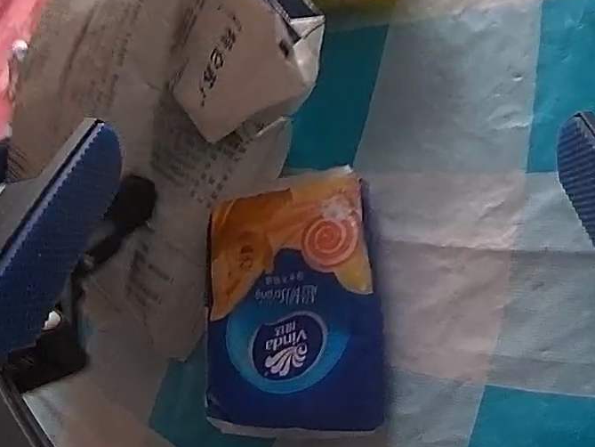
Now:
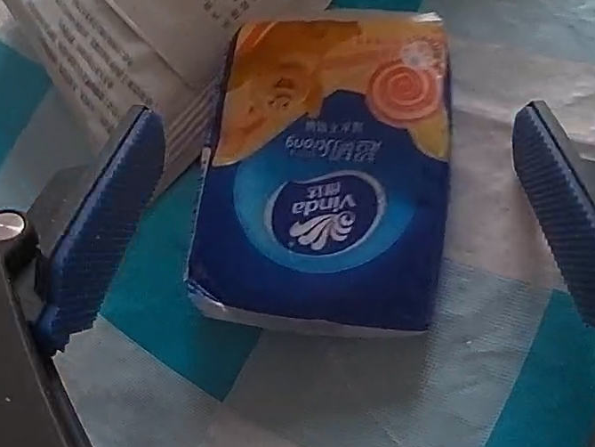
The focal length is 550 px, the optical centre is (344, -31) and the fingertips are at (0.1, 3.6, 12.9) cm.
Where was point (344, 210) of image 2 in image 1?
[300, 342]
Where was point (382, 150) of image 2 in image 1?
[319, 292]
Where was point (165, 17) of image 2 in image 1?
[164, 209]
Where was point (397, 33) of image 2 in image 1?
[319, 192]
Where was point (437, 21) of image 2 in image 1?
[350, 173]
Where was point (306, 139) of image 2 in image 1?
[268, 291]
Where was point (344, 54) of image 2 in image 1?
[282, 219]
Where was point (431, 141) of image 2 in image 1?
[353, 279]
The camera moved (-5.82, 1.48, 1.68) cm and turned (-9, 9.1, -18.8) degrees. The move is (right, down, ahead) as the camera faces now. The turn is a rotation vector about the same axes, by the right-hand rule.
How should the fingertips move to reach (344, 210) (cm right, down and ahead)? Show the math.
Same point in image 1: (300, 342)
Lens distortion: too large to triangulate
Estimated depth ~ 10.9 cm
Right of the camera ~ 0.0 cm
Down from the camera ~ 5.1 cm
From the fingertips = (right, down, depth) - fingertips = (0.0, 5.1, 10.9) - (0.1, 3.6, 12.9) = (-0.1, 1.5, -2.0) cm
Between the fingers? yes
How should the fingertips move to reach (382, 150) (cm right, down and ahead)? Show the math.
Same point in image 1: (319, 292)
Lens distortion: too large to triangulate
Estimated depth ~ 11.4 cm
Right of the camera = (x - centre x) * depth / focal length = (382 - 344) * 11.4 / 550 = 0.8 cm
Down from the camera = (y - centre y) * depth / focal length = (150 - (-31)) * 11.4 / 550 = 3.8 cm
From the fingertips = (right, down, depth) - fingertips = (0.8, 3.8, 11.4) - (0.1, 3.6, 12.9) = (0.7, 0.2, -1.5) cm
Between the fingers? yes
